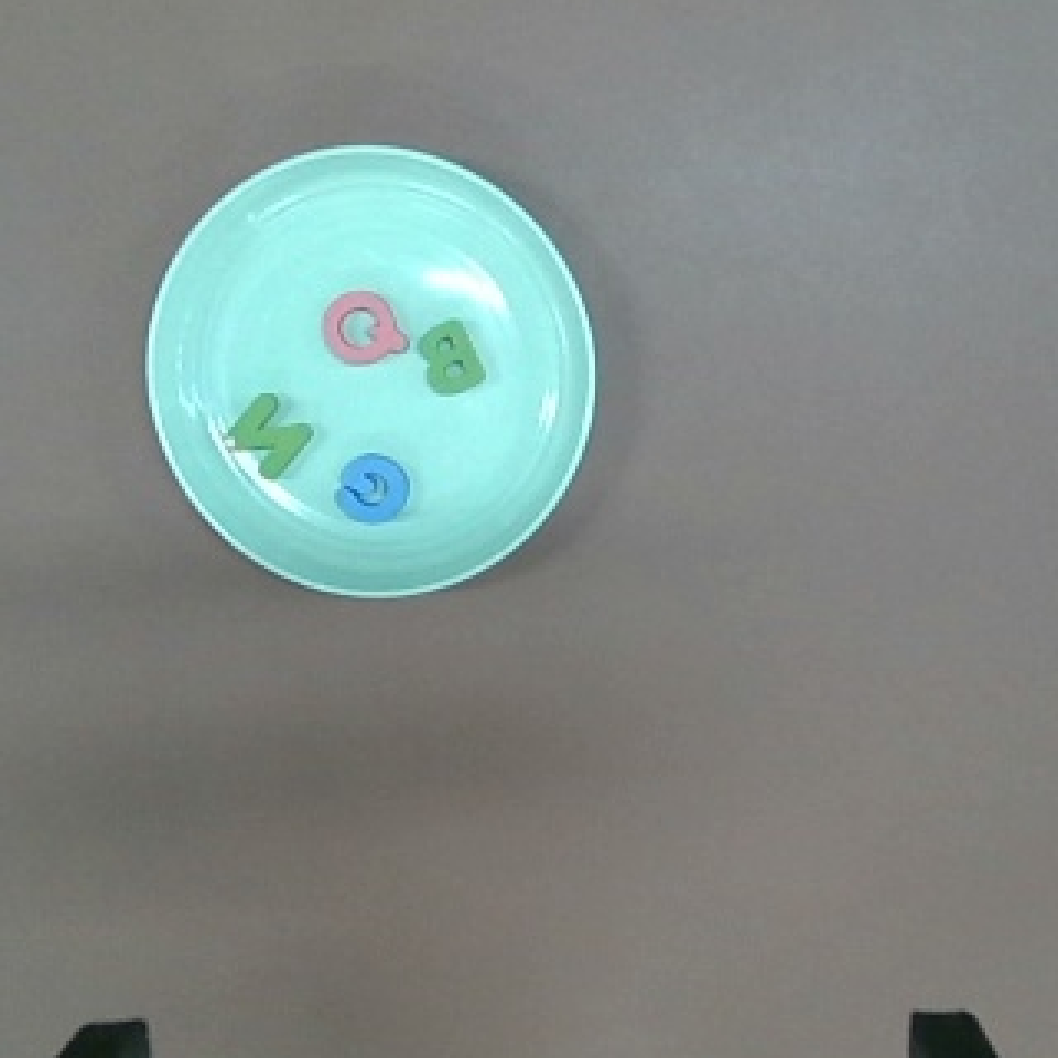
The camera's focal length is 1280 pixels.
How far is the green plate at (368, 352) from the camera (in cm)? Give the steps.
Actual size ≈ 19.8 cm
Edges: (371, 147), (371, 596)
Size in pixels = 596 − 147 = 449 px
Depth = focal length × actual size / size in pixels = 1280 × 19.8 / 449 = 56.4 cm
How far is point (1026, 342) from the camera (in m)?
0.59
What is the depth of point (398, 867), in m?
0.63
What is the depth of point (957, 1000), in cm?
64.9
